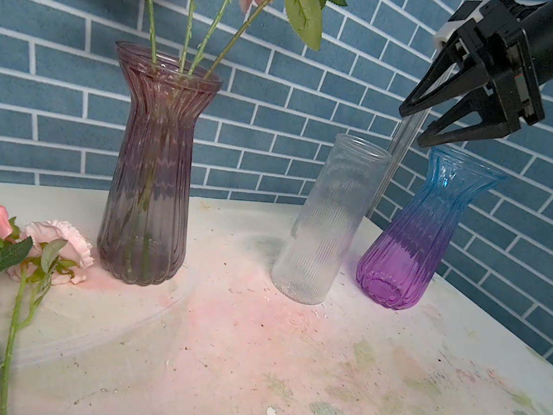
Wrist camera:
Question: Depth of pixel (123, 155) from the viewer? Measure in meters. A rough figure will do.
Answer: 0.32

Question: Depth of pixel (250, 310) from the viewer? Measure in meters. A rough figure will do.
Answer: 0.38

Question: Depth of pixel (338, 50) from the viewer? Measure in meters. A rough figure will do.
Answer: 0.66

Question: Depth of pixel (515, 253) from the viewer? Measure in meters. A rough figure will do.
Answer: 0.67

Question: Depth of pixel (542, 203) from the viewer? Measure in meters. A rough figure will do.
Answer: 0.65

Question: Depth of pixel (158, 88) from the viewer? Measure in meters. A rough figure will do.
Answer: 0.28

